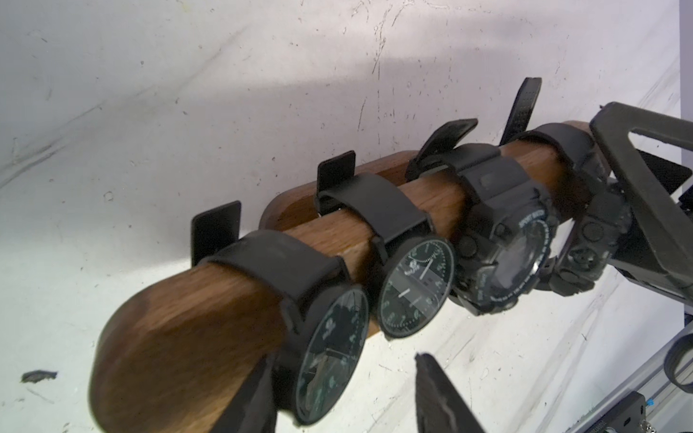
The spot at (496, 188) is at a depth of 13.4 centimeters.
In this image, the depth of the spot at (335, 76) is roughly 19.6 centimeters.
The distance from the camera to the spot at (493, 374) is 29.2 centimeters.
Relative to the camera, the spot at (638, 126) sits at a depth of 14.8 centimeters.
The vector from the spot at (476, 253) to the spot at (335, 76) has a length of 13.0 centimeters.
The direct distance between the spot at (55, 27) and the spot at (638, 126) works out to 26.9 centimeters.
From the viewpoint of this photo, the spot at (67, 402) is 15.8 centimeters away.
